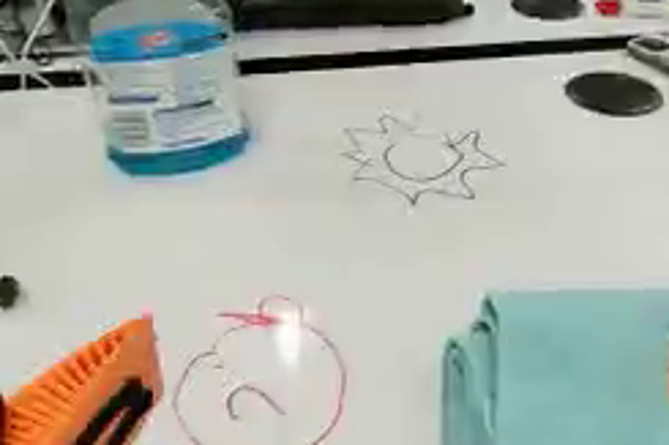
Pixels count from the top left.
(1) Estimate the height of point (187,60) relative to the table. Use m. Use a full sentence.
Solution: Relative to the table, the height of point (187,60) is 0.089 metres.
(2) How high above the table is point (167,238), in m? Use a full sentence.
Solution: Point (167,238) is 0.000 metres above the table.
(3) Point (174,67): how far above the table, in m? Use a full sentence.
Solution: Relative to the table, the height of point (174,67) is 0.086 metres.
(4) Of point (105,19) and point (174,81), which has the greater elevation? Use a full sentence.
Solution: The one that's higher is point (105,19).
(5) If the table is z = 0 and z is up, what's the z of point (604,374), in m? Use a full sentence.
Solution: Point (604,374) is 0.019 metres above the table.
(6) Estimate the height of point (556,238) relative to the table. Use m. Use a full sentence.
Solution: Measured up from the table, point (556,238) is at 0.000 metres.
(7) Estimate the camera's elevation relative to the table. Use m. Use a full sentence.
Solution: The lens's height over the table is 0.284 metres.
